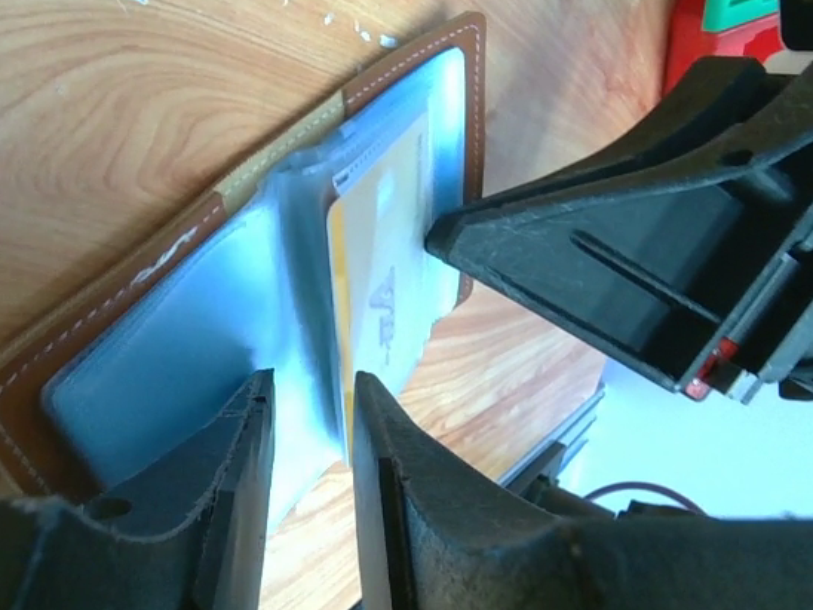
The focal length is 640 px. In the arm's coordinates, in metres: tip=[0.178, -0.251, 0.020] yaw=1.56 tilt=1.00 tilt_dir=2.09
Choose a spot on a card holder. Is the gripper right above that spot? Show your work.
Card holder: at (36, 453)
Spot straight below the gripper: (259, 361)
Offset right in the image ≈ -0.060 m
Offset up in the image ≈ 0.011 m, after correcting for the viewing angle (in raw pixels, the point is below the landing spot)
Image right, in the arm's axes = (cos(yaw), sin(yaw)) = (cos(1.56), sin(1.56)) = (0.011, 1.000)
Image up, in the arm's axes = (-sin(yaw), cos(yaw)) = (-1.000, 0.011)
Move = offset right · image right + offset up · image up = -0.060 · (0.011, 1.000) + 0.011 · (-1.000, 0.011) = (-0.012, -0.060) m
Goal = tip + move = (0.178, -0.251) + (-0.012, -0.060) = (0.166, -0.311) m
Distance to move = √((-0.012)² + (-0.060)²) = 0.061 m
Lined up (within 0.02 m)? 0.061 ≥ 0.02, so no
